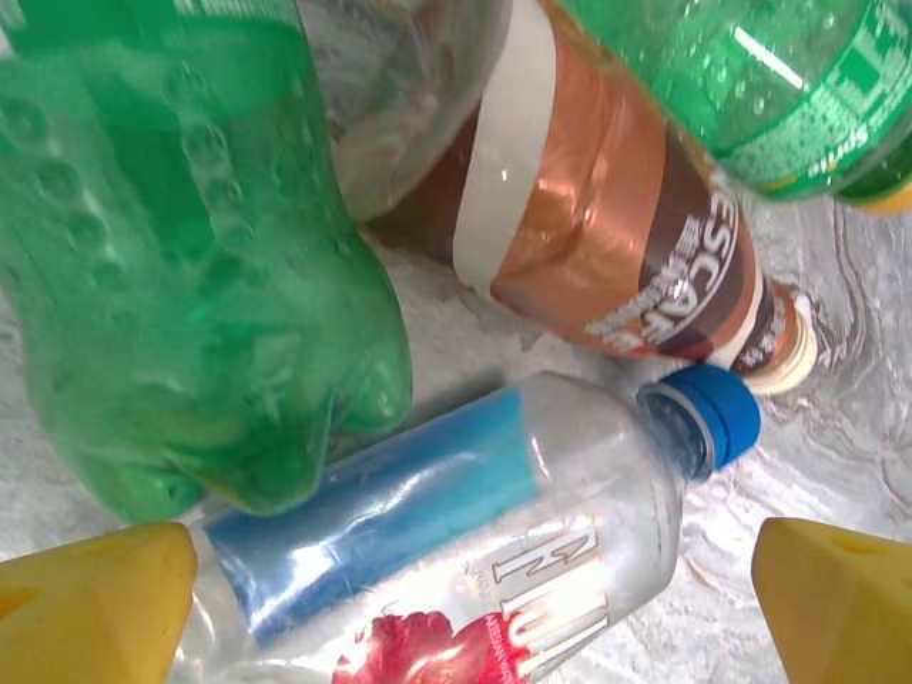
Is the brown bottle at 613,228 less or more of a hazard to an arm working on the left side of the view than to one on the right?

less

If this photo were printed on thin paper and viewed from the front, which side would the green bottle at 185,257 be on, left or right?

left

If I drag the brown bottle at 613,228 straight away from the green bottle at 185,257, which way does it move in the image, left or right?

right

